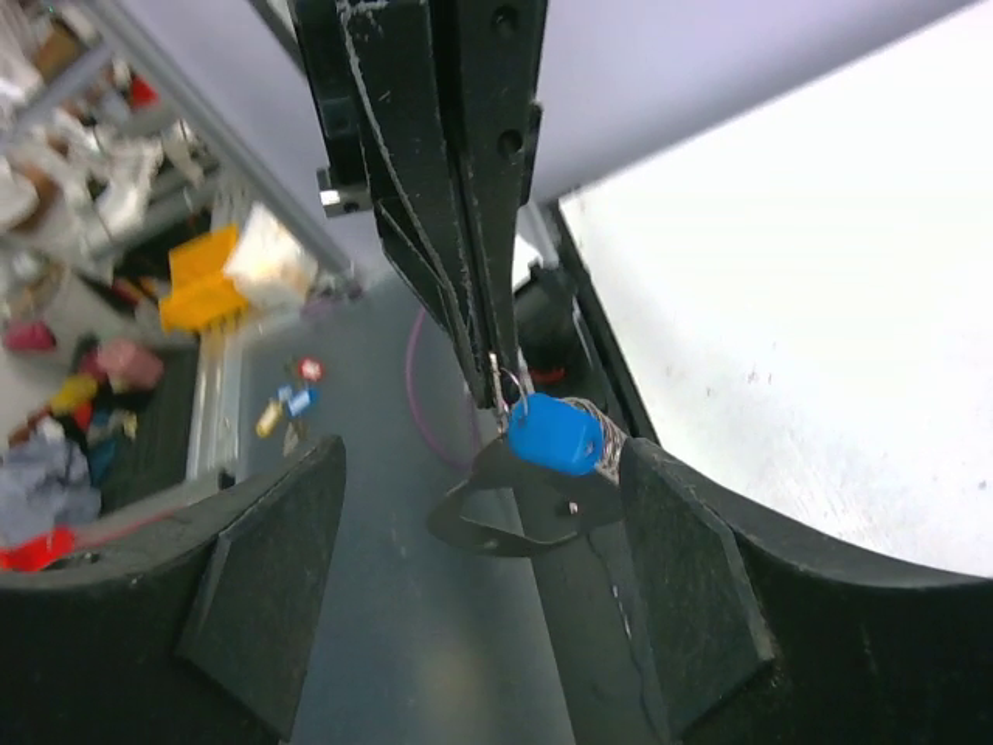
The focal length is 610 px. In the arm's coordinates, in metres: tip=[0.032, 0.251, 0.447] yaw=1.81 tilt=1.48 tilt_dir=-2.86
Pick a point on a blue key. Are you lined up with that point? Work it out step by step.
Blue key: at (553, 435)
Going straight down, the gripper lands at: (709, 684)
Gap right in the picture ≈ 0.006 m, ignoring height (the point only appears left of the landing spot because of the viewpoint)
Gap up in the picture ≈ 0.023 m
Picture right, in the arm's axes = (cos(yaw), sin(yaw)) = (cos(1.81), sin(1.81)) = (-0.237, 0.972)
Picture up, in the arm's axes = (-sin(yaw), cos(yaw)) = (-0.972, -0.237)
Move = gap right × picture right + gap up × picture up = 0.006 × (-0.237, 0.972) + 0.023 × (-0.972, -0.237) = (-0.024, 0.000) m
Target = tip + move = (0.032, 0.251) + (-0.024, 0.000) = (0.008, 0.251) m
Length of the move = √((-0.024)² + 0.000²) = 0.024 m
Lined up (within 0.02 m)? 0.024 ≥ 0.02, so no
